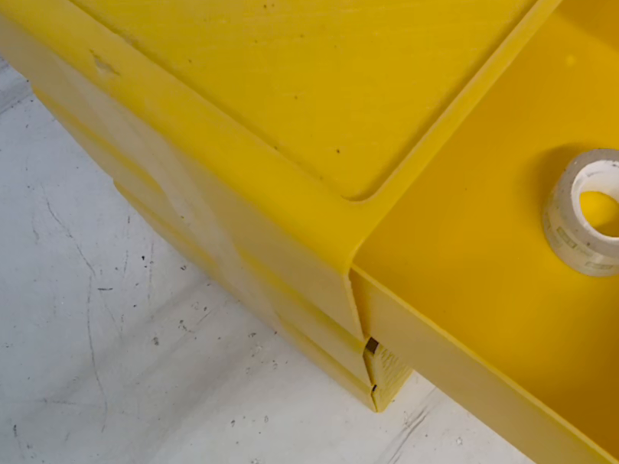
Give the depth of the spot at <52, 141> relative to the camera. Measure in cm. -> 47.4 cm
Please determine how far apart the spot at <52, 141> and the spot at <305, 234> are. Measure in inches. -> 15.3 in
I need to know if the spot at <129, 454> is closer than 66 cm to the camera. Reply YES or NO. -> YES
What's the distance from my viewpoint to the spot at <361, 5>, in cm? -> 17.9 cm
